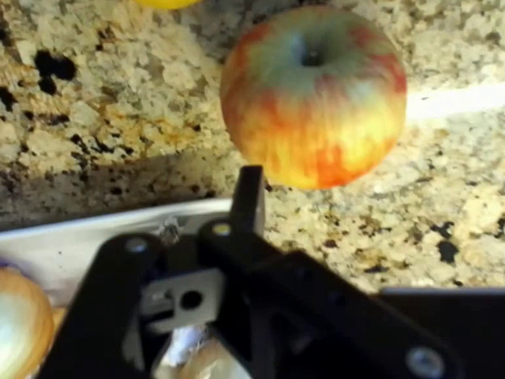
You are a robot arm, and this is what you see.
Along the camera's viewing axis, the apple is eighteen centimetres out.
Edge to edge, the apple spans seven centimetres.
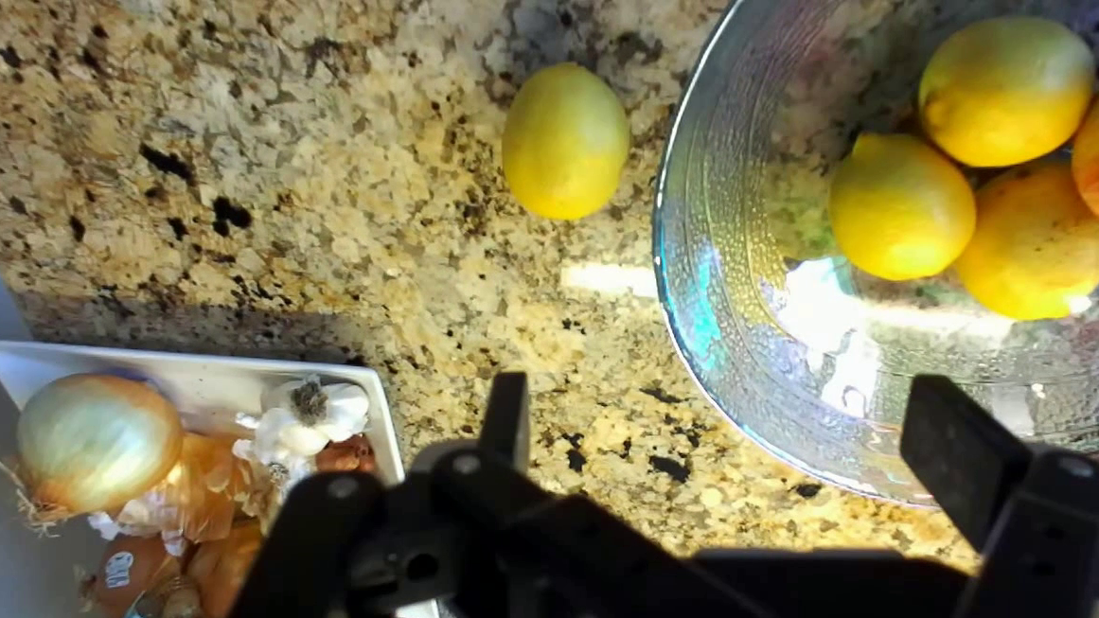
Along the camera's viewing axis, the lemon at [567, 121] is thirty centimetres out.
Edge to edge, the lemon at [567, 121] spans six centimetres.
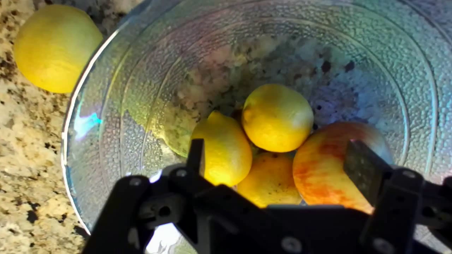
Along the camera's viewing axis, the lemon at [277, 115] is twenty centimetres out.
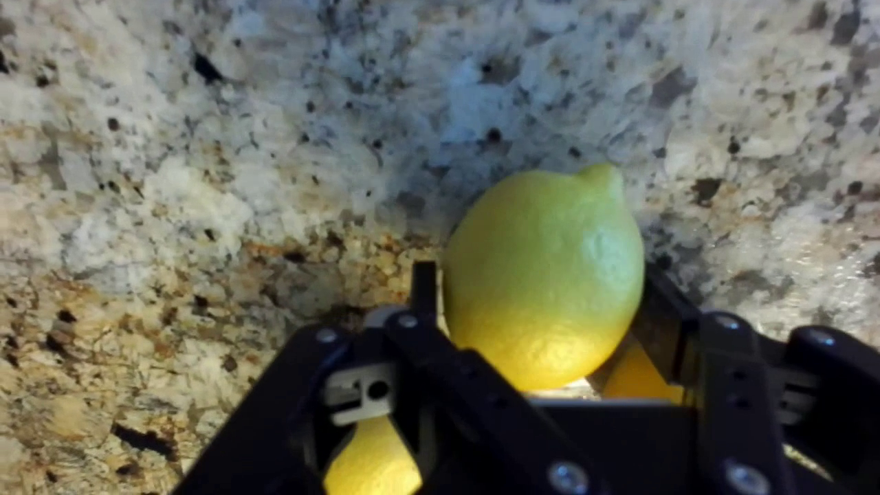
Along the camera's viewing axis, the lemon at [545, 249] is thirteen centimetres out.
